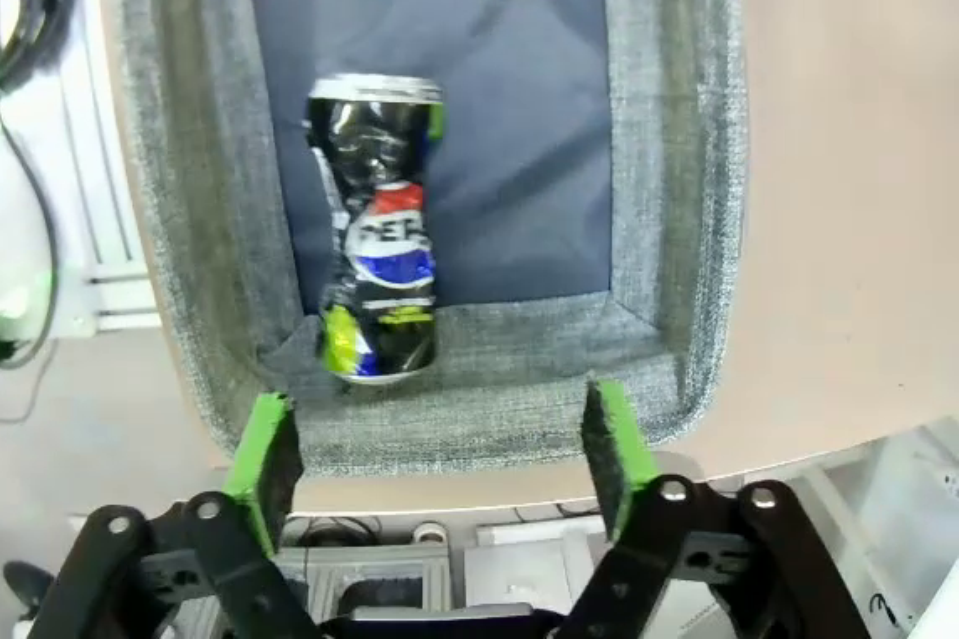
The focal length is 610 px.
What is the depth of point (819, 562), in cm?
7.3
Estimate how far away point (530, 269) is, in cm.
30.0
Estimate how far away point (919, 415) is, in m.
0.34
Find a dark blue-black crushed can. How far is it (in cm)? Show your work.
Pixel: (374, 230)
Endpoints: (365, 382), (376, 74)
Size in the image = √((376 − 365)² + (382 − 74)²) = 308 px
Real size ≈ 13.4 cm
Distance from the camera = focal length × real size / size in the image = 610 × 13.4 / 308 = 26.5 cm
